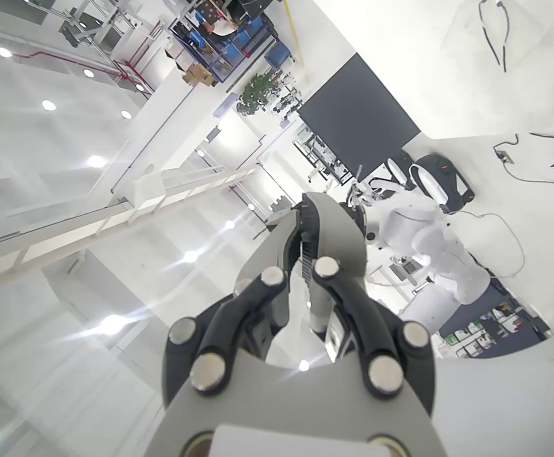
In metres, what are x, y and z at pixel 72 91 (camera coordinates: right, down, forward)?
(-4.409, -2.924, 4.994)

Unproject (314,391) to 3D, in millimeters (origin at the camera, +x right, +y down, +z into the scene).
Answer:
(10, 40, 60)

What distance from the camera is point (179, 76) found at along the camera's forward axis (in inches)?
180.27

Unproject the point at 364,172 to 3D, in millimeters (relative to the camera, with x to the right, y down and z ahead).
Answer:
(754, -456, 1916)

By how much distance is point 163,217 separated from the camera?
5.301 m

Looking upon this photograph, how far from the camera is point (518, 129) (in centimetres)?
33.3

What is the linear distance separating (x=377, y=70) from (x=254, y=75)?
5.651 meters

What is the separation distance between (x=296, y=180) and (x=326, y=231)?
6820 mm

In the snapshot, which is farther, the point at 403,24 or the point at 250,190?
the point at 250,190

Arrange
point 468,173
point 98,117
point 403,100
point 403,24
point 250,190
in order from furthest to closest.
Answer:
point 250,190 > point 98,117 > point 468,173 > point 403,100 > point 403,24

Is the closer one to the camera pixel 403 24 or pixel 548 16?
pixel 548 16

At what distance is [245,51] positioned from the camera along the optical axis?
169.96 inches

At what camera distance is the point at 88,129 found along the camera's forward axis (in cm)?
483.8

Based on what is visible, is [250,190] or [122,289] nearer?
[122,289]

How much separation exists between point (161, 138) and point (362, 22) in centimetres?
546.7

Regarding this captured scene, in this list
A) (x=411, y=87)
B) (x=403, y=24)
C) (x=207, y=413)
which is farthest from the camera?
(x=411, y=87)

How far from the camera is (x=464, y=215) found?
296.5 cm

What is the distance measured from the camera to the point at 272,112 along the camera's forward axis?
6121 mm

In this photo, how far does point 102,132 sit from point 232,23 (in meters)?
3.557

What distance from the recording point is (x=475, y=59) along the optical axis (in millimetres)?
309

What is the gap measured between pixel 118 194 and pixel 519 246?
253.80 inches

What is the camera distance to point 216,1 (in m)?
3.116

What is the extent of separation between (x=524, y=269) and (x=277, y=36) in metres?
5.544
